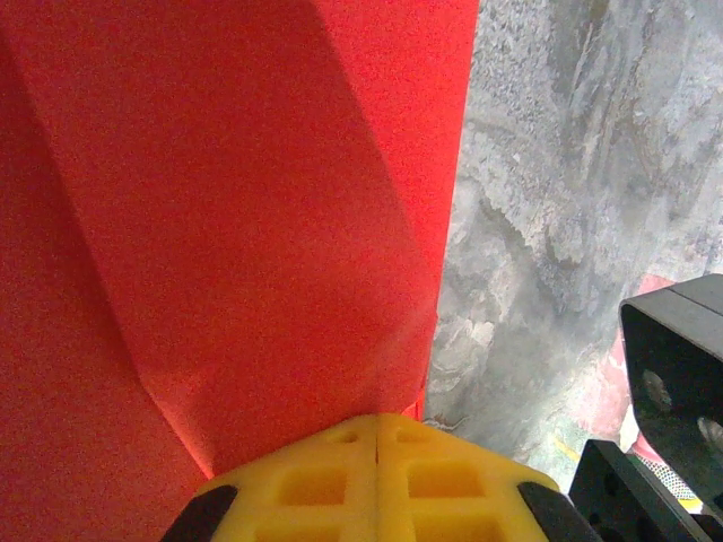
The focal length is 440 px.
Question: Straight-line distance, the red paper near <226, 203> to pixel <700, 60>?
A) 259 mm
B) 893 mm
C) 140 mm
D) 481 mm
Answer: A

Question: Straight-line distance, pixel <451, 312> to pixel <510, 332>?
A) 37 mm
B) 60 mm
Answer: A

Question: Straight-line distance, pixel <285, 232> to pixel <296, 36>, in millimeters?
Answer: 27 mm

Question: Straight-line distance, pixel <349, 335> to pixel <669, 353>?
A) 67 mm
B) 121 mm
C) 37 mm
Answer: A

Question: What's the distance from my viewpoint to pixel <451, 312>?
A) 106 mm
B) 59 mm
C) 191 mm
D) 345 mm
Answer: A

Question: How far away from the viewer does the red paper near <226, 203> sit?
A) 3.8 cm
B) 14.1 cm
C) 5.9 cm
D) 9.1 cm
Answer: C

